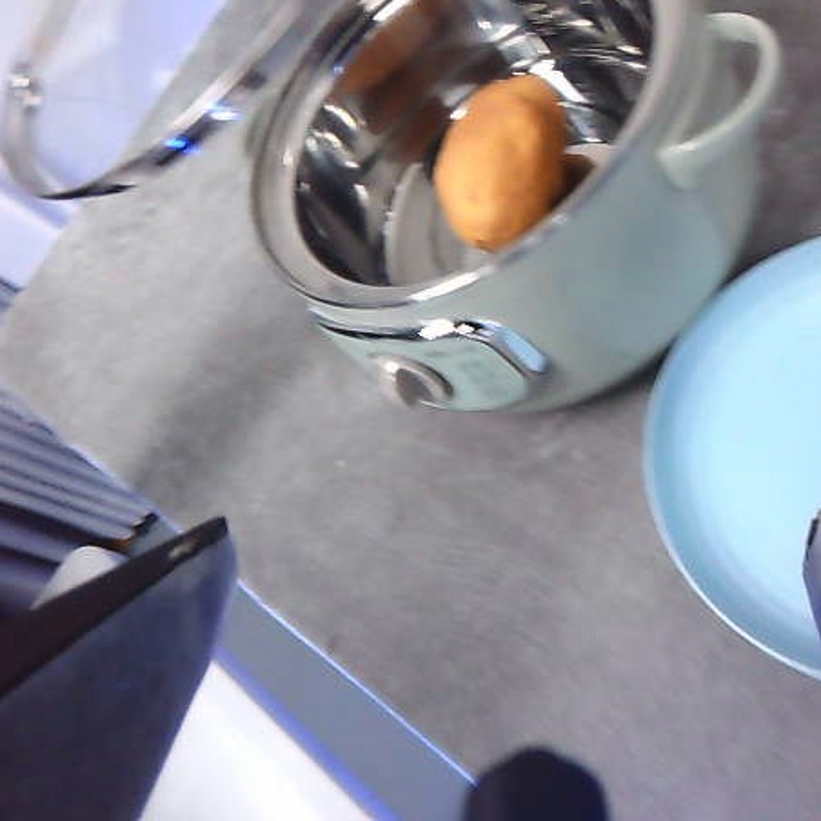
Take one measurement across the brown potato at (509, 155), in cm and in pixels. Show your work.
Real size ≈ 8.6 cm
Edges: (453, 229), (555, 95)
Apparent size = √((555 − 453)² + (229 − 95)²) = 168 px
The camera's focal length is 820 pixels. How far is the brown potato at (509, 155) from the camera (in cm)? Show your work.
Depth = focal length × real size / apparent size = 820 × 8.6 / 168 = 42.0 cm
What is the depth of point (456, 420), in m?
0.476
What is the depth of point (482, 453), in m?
0.458
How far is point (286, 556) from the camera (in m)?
0.492
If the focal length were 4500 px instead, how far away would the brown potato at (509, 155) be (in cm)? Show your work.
Depth = focal length × real size / apparent size = 4500 × 8.6 / 168 = 230.4 cm
